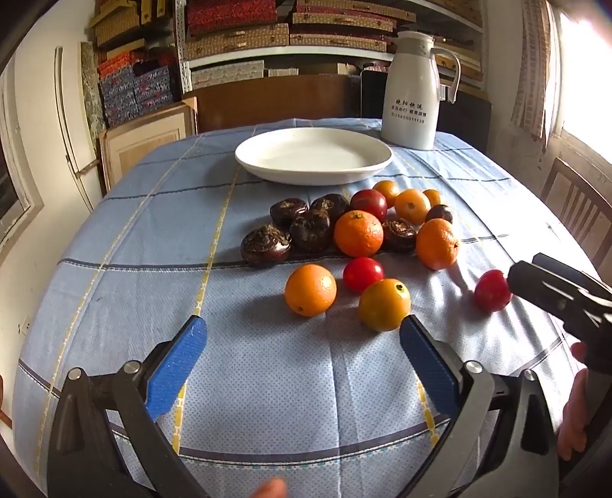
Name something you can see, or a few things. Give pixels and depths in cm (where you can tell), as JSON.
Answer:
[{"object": "wooden chair", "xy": [581, 207]}, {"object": "empty white plate", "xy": [267, 168], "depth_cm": 27.8}, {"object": "white thermos jug", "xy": [413, 92], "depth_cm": 38.5}]

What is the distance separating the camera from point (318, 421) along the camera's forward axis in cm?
11.5

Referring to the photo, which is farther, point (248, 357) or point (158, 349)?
point (248, 357)

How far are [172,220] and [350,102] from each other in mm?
1189

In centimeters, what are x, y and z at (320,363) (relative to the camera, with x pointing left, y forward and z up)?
(-1.2, 14.5, -7.4)

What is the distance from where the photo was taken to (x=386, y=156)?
1.110 ft

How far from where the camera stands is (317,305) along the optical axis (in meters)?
0.156

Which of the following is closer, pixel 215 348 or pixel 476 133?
pixel 215 348

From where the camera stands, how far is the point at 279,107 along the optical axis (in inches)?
41.40

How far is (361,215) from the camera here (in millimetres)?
203

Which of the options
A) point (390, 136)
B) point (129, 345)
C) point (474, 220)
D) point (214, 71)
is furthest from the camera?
point (214, 71)

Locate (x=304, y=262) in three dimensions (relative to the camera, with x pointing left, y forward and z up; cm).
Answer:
(-0.1, 21.6, -1.0)

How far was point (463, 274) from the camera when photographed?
7.60 inches

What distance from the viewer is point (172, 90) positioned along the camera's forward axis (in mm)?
934

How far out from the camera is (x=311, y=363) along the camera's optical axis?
0.145 m

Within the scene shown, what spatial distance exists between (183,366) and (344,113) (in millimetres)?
1329

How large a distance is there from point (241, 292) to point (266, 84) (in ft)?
3.923

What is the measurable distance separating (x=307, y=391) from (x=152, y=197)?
1.194ft
